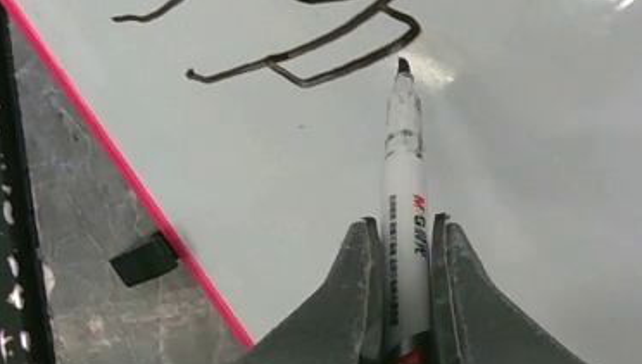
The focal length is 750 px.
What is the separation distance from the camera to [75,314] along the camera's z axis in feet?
1.015

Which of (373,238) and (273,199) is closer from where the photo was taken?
(373,238)

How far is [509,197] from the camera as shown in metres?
0.199

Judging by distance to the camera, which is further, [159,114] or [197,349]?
[197,349]

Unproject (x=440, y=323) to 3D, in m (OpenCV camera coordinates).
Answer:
(0.015, 0.017, 0.090)

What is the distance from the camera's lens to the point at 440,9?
189mm

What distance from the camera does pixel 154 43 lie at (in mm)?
250

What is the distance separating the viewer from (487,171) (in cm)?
19.9

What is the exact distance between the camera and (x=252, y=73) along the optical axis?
23.3 cm

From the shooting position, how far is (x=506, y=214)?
201 mm

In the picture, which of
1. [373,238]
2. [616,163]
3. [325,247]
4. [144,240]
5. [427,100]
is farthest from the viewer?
[144,240]

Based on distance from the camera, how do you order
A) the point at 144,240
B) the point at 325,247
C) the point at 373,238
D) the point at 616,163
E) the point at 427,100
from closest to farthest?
the point at 373,238, the point at 616,163, the point at 427,100, the point at 325,247, the point at 144,240

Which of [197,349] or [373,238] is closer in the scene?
[373,238]

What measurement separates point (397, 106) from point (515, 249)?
0.206 ft

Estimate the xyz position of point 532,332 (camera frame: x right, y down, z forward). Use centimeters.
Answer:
(2.5, 1.8, 8.6)

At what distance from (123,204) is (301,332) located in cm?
23.0

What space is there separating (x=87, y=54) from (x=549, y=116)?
165 mm

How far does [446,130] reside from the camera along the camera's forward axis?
7.95 inches

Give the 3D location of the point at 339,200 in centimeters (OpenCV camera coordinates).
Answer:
(0.7, 0.6, 23.3)

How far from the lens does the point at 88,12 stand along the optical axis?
0.261m

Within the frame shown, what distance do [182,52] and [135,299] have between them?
11.1cm

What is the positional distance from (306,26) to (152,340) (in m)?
0.156

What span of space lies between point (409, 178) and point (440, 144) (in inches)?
2.25
